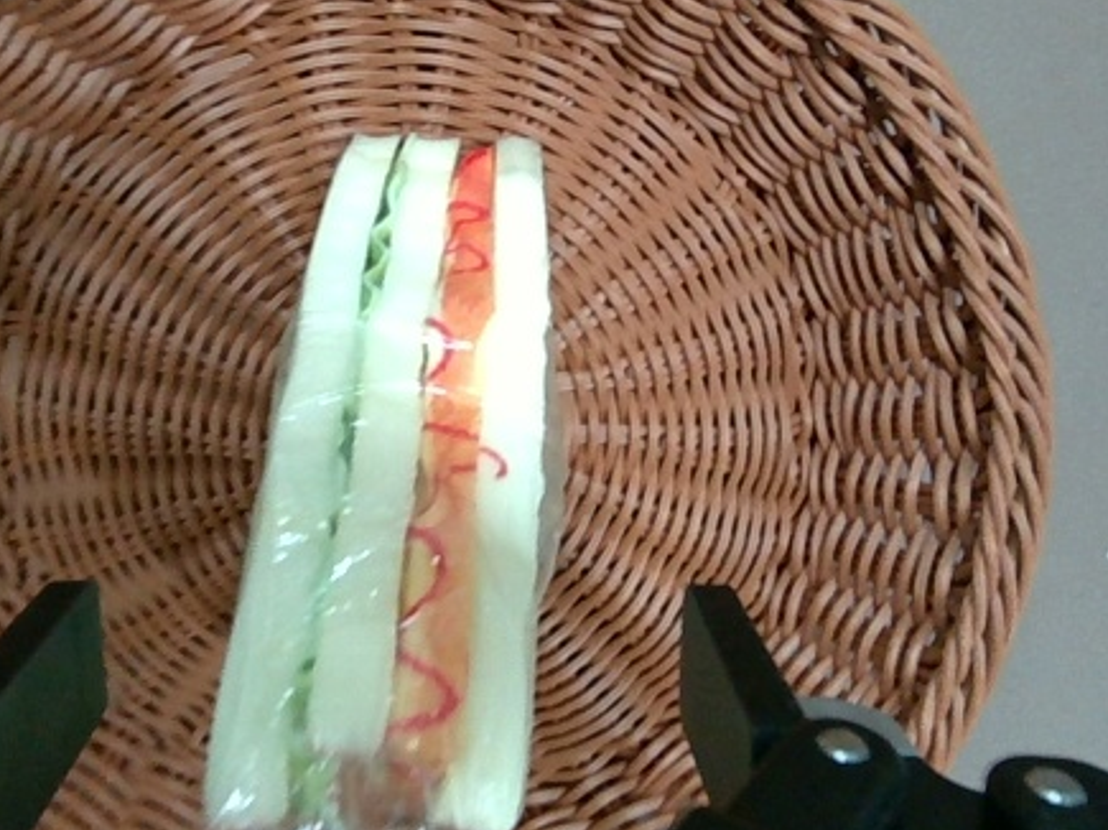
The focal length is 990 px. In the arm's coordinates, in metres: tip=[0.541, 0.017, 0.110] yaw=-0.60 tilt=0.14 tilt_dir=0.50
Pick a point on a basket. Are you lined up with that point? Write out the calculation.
Basket: at (21, 276)
Going straight down, the gripper lands at: (399, 599)
Gap right in the image ≈ -0.098 m
Gap up in the image ≈ 0.051 m
Image right, in the arm's axes = (cos(yaw), sin(yaw)) = (cos(-0.60), sin(-0.60)) = (0.825, -0.565)
Image up, in the arm's axes = (-sin(yaw), cos(yaw)) = (0.565, 0.825)
Move = gap right · image right + gap up · image up = -0.098 · (0.825, -0.565) + 0.051 · (0.565, 0.825) = (-0.052, 0.097) m
Goal = tip + move = (0.541, 0.017) + (-0.052, 0.097) = (0.489, 0.114) m
Distance to move = √((-0.052)² + 0.097²) = 0.110 m
Lined up (within 0.02 m)? 0.110 ≥ 0.02, so no
